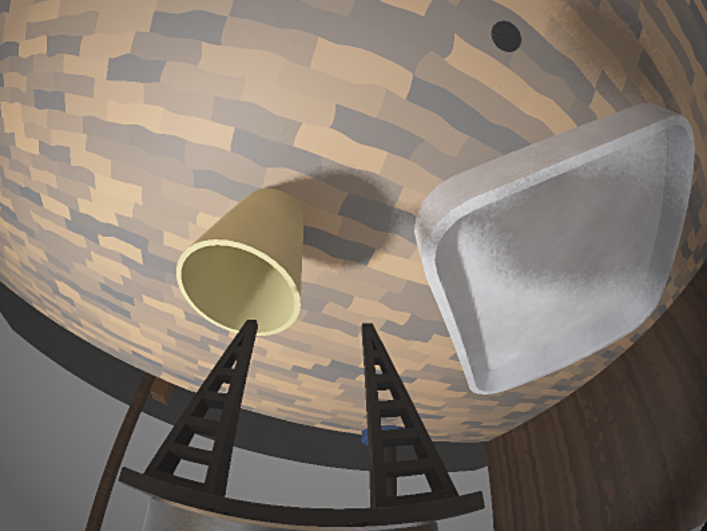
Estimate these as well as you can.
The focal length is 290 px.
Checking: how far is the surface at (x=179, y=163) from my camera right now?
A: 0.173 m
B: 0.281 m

A

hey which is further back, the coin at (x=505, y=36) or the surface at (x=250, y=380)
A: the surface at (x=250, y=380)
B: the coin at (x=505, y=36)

A

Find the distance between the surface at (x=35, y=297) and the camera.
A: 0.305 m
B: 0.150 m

A

